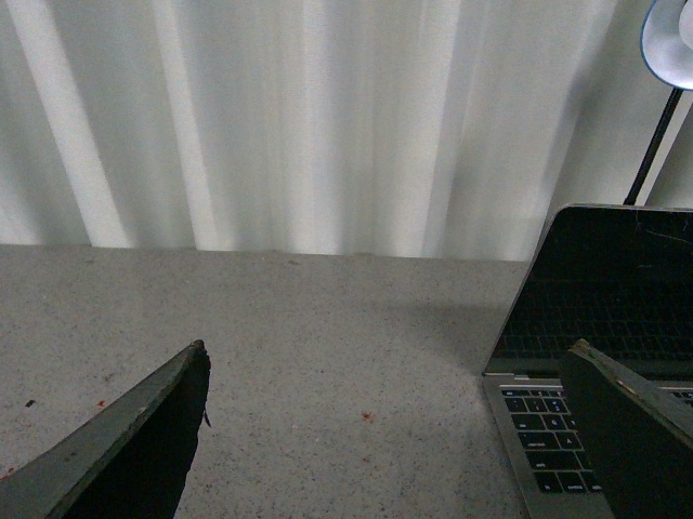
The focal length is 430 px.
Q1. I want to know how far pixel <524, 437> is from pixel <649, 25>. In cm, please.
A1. 38.0

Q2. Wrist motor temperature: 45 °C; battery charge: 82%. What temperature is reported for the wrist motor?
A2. The wrist motor temperature is reported as 45 °C.

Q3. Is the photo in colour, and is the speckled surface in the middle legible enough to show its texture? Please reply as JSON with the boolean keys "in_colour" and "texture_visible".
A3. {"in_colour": true, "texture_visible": true}

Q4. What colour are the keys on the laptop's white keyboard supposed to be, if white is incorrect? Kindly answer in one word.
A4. Black

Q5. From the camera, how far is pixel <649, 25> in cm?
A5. 37.9

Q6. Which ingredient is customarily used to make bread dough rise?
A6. Yeast

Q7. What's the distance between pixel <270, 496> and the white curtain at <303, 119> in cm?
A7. 40.8

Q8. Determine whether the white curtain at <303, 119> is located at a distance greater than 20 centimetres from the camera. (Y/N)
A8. Y

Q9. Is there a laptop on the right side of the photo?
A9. Yes, there is an open laptop on the right side.

